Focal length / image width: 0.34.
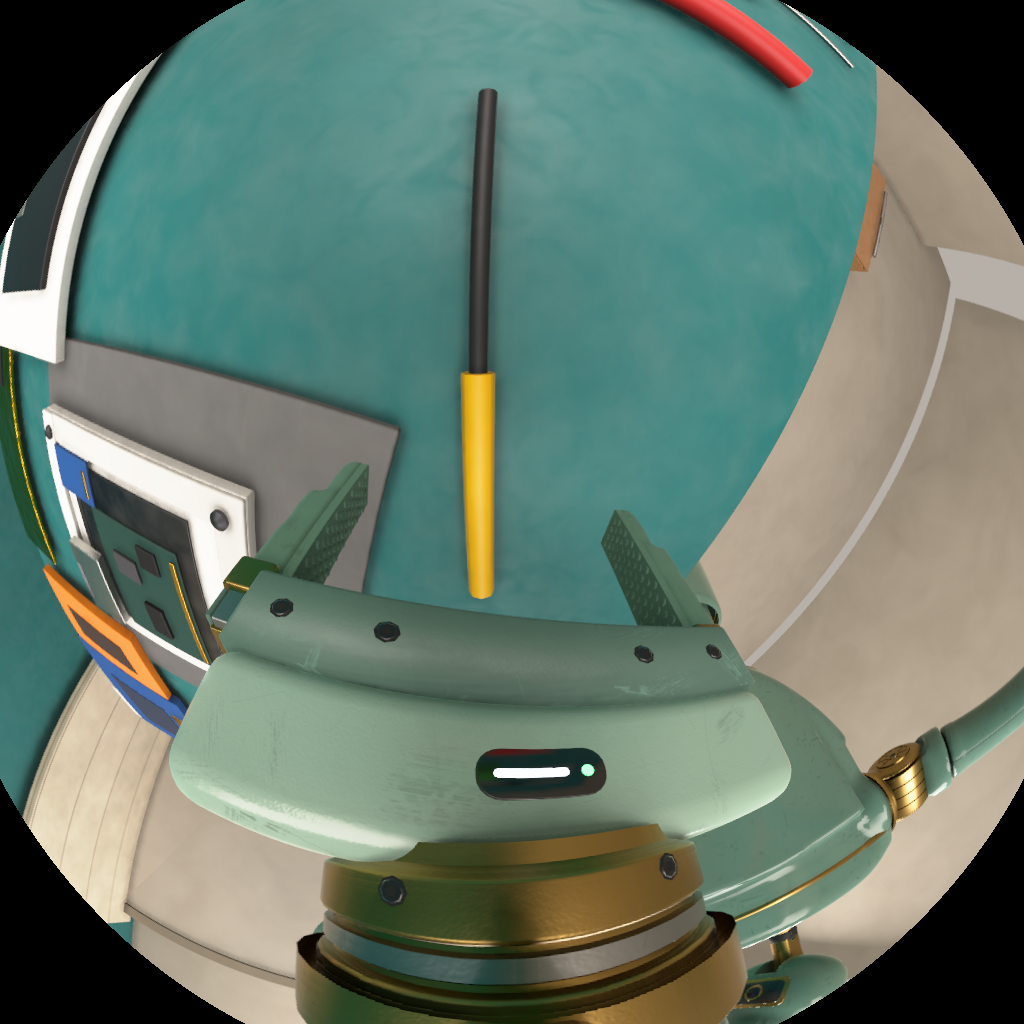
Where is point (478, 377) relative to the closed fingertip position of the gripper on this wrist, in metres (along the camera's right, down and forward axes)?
(-0.008, -0.064, 0.011)

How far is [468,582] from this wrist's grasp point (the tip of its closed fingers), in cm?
10.6

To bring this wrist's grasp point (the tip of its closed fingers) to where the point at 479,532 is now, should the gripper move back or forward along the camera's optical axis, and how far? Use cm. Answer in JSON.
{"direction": "forward", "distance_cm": 5.8}

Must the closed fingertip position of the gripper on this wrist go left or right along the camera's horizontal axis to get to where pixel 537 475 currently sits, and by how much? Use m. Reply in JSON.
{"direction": "right", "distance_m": 0.024}

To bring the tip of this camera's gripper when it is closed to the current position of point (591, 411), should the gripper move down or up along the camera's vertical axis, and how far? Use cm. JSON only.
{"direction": "up", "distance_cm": 5.6}

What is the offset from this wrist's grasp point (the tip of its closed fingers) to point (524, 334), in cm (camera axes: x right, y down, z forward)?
(1.5, -9.2, 1.7)

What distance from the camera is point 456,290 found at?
15.4 cm

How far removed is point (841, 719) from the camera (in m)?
1.09

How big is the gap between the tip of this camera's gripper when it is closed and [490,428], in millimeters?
50

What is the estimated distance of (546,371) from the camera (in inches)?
7.11

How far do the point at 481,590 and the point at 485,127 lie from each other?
0.922 ft

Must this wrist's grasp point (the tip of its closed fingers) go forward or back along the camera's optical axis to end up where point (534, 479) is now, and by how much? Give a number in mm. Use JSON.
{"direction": "forward", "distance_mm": 62}

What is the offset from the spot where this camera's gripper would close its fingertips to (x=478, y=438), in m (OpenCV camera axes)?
(-0.009, -0.036, 0.027)

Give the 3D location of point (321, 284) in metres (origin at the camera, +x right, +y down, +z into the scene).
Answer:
(-0.104, -0.125, 0.142)

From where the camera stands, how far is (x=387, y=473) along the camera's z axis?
0.20 m

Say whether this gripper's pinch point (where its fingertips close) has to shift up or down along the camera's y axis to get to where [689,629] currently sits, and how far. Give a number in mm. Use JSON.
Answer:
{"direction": "down", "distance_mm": 31}

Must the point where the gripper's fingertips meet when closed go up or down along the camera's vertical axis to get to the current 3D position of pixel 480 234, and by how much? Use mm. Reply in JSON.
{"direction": "up", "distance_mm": 130}

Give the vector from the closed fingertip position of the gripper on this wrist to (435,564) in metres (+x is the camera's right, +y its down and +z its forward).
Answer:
(-0.046, 0.040, 0.091)
